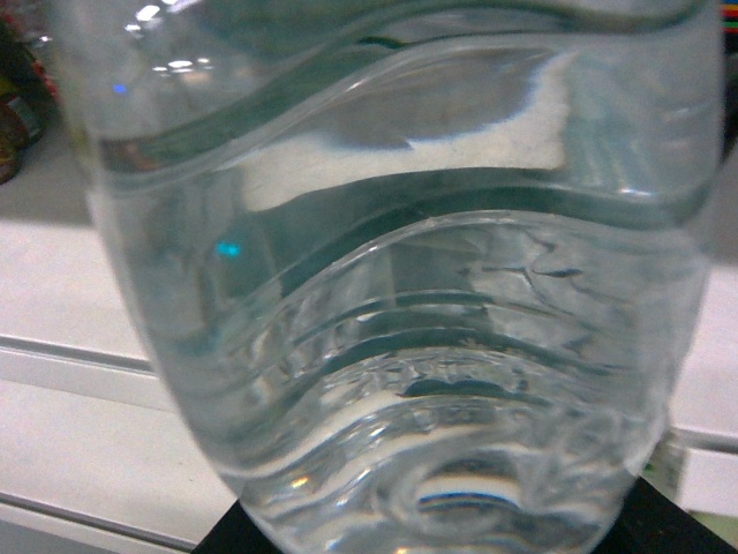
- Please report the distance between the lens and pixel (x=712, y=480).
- 217 mm, roughly.
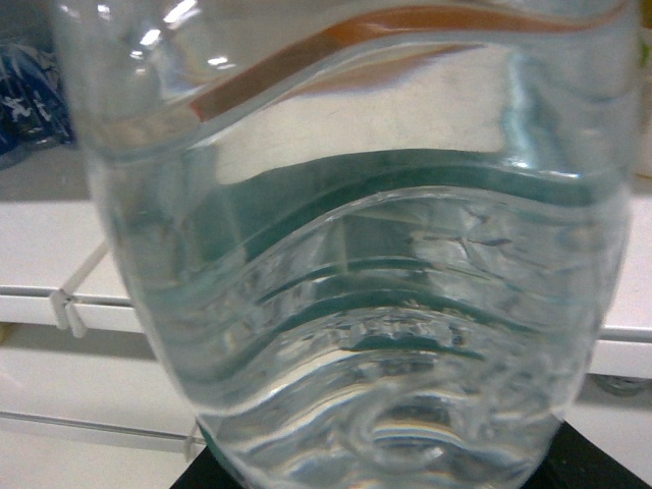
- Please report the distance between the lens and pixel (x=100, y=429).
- 573 mm, roughly.
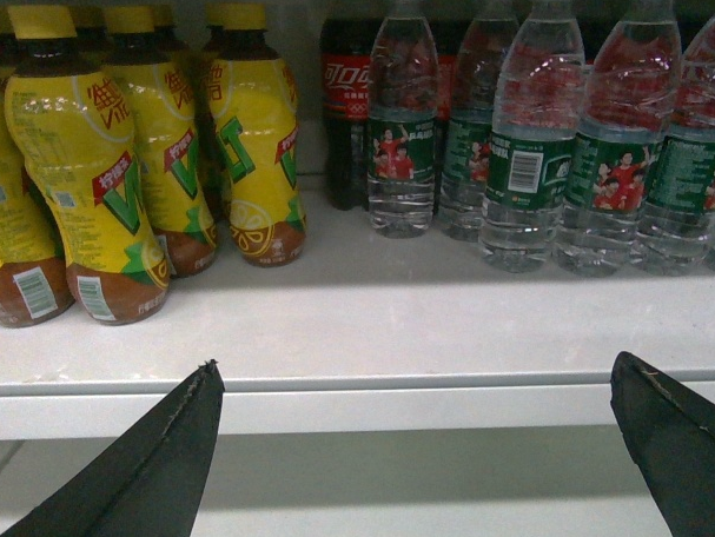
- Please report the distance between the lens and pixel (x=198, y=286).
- 397 mm, roughly.
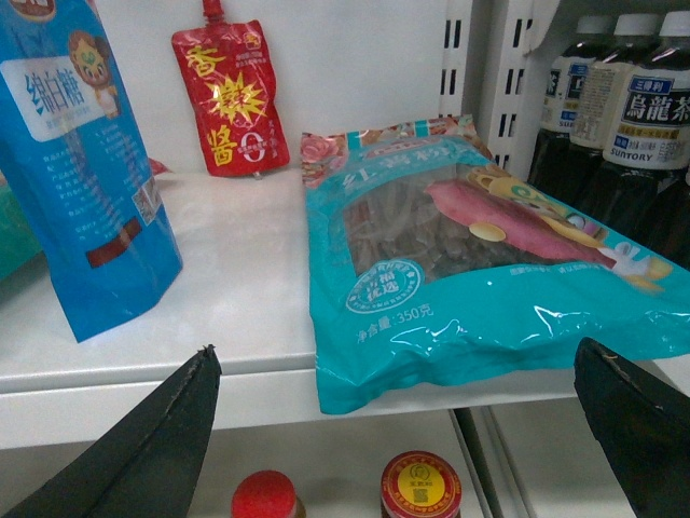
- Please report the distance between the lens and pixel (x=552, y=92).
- 462 mm, roughly.
